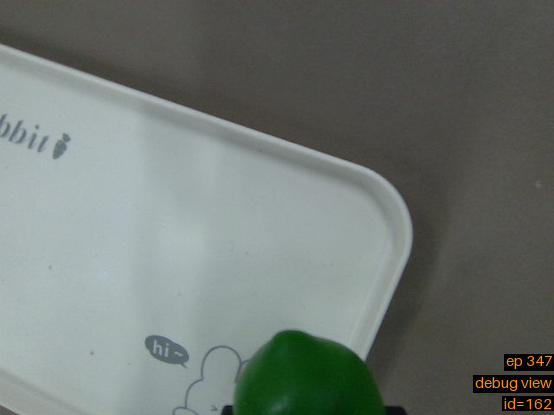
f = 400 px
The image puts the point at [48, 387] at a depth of 26.0 centimeters.
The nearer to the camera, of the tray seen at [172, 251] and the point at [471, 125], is the point at [471, 125].
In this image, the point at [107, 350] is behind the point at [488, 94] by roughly 6.7 centimeters.
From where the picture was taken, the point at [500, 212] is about 18.5 centimeters away.
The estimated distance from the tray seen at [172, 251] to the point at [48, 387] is 13.5 centimeters.
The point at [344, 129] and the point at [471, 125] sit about 5.7 centimeters from each other.
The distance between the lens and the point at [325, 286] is 20.7 centimeters.
